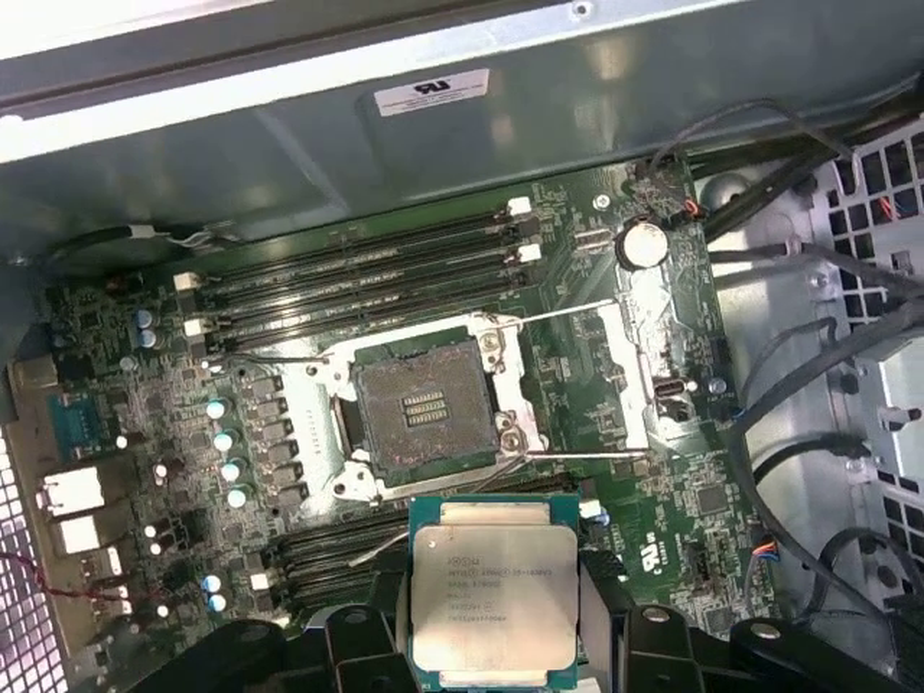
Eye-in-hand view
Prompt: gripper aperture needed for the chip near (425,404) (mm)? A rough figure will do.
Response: Something like 58 mm.

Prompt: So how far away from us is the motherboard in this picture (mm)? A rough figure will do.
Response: It's roughly 265 mm from the lens.

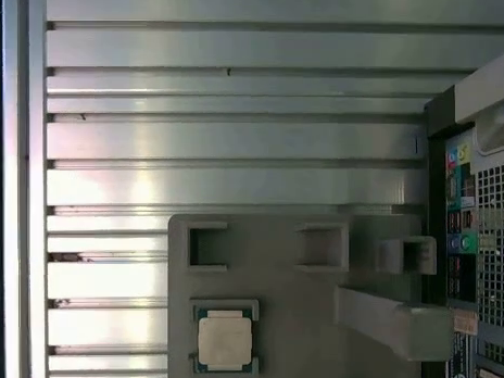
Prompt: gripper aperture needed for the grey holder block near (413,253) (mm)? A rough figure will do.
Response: Something like 45 mm.

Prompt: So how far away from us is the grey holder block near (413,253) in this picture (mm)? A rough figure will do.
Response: It's roughly 345 mm from the lens.

